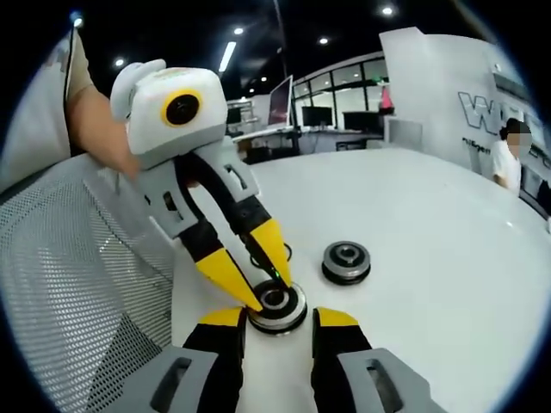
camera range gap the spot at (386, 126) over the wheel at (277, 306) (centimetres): 120.8
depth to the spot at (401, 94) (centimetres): 140.4
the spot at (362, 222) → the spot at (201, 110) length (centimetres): 21.8
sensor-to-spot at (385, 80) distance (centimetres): 196.7
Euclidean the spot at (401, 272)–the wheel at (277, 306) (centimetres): 12.2
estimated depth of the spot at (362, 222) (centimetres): 22.2
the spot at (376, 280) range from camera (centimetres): 13.9
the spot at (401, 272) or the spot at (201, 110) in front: spot at (201, 110)
